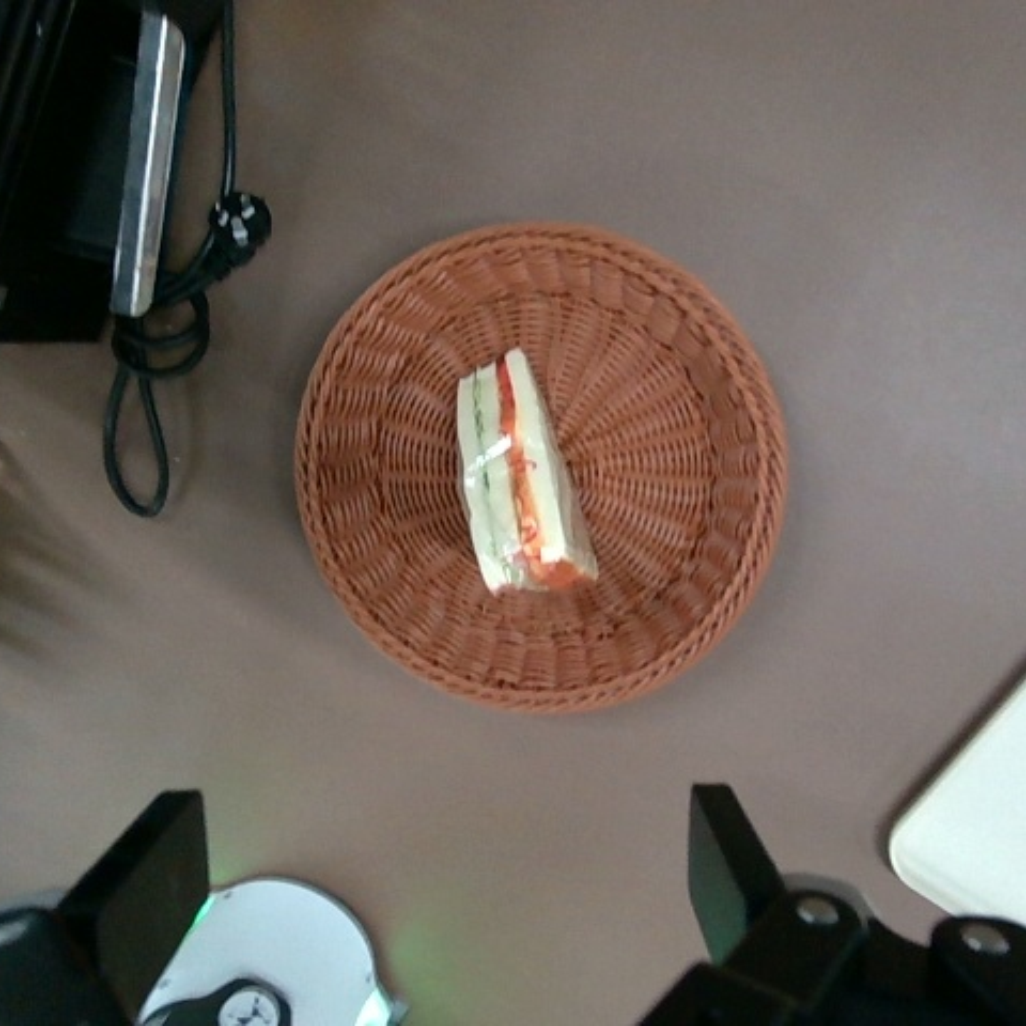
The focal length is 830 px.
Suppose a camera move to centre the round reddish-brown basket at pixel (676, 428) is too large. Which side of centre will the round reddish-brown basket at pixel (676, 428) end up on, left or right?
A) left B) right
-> A) left
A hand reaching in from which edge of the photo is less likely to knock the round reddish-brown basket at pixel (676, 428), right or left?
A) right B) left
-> B) left
